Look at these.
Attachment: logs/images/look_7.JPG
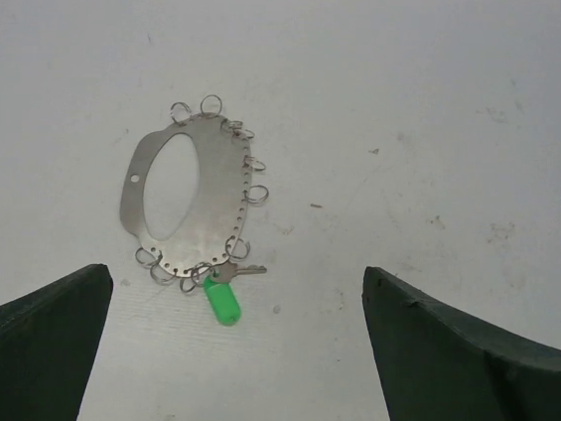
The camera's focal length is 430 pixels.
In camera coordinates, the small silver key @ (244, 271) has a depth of 15.4 inches.
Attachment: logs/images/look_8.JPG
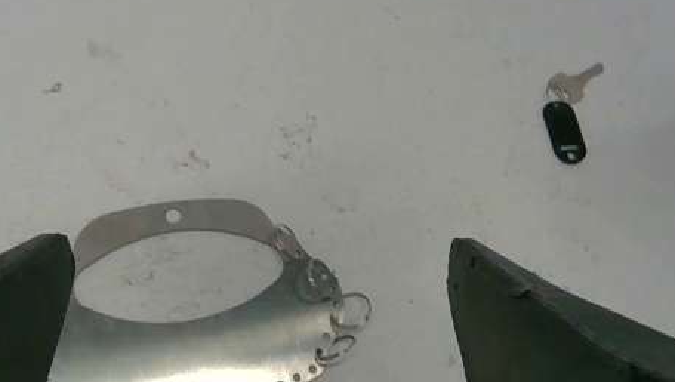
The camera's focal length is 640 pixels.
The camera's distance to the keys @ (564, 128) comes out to 17.8 inches.
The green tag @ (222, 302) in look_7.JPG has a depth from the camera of 14.8 inches.
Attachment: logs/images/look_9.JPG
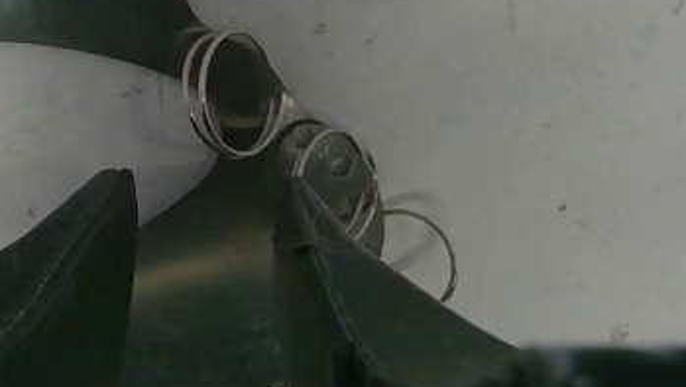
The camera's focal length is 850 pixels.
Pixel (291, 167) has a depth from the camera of 6.6 inches.
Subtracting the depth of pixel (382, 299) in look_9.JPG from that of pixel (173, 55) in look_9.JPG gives 2.4 inches.
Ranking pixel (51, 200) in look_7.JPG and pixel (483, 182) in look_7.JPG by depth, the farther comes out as pixel (483, 182) in look_7.JPG.
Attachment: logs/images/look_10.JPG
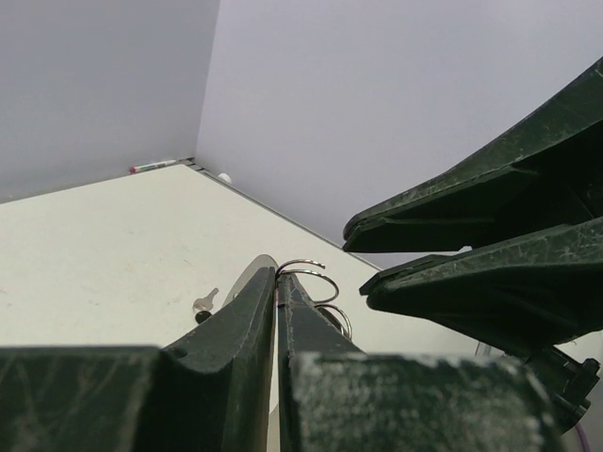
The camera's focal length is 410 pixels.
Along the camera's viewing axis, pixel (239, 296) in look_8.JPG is 13.8 inches out.
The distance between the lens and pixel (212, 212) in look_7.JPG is 16.1 inches.
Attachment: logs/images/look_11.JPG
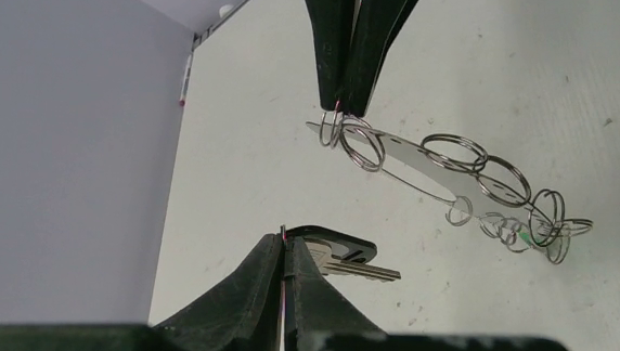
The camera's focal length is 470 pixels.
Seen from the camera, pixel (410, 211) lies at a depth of 16.9 inches.
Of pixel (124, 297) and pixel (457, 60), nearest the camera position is pixel (457, 60).
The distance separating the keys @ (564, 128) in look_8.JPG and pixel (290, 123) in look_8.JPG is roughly 7.5 inches.
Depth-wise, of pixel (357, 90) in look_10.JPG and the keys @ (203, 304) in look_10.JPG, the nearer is the keys @ (203, 304) in look_10.JPG.
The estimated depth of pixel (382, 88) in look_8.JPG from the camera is 17.1 inches.
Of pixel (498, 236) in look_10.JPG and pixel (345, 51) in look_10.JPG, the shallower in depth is pixel (498, 236) in look_10.JPG.
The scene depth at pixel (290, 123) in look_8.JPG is 16.0 inches.
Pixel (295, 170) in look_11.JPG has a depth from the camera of 22.8 inches.
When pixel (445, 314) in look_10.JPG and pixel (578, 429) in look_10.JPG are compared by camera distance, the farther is pixel (578, 429) in look_10.JPG.
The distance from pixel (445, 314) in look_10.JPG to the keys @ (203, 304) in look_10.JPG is 17.6 inches.
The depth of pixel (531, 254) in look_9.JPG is 7.6 inches.
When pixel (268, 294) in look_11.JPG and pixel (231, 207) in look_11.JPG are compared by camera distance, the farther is pixel (231, 207) in look_11.JPG.
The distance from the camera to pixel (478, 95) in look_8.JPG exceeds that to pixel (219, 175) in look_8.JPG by 2.9 inches.
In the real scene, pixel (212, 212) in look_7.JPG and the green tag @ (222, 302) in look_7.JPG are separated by 3.4 inches, point to point.
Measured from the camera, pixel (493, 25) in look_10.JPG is 24.7 inches away.
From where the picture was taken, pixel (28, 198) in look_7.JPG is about 15.1 inches away.
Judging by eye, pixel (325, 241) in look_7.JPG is 16.4 inches from the camera.
